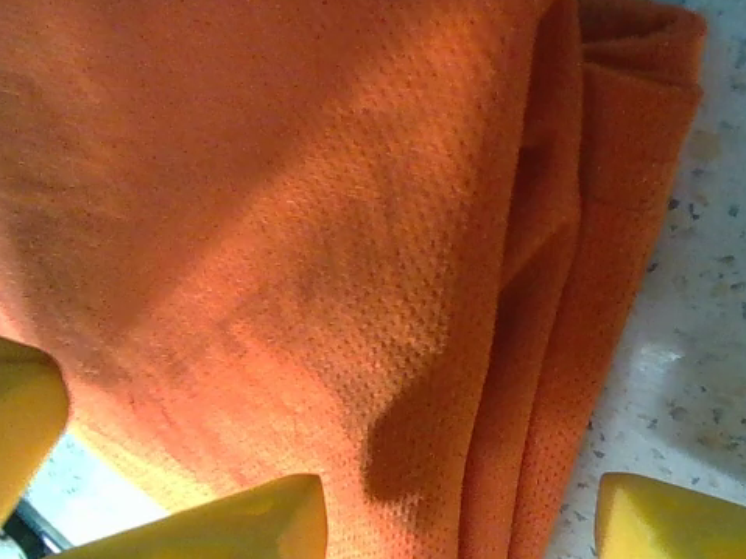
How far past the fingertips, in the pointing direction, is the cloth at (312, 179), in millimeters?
13 millimetres
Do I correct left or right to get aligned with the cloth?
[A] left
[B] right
A
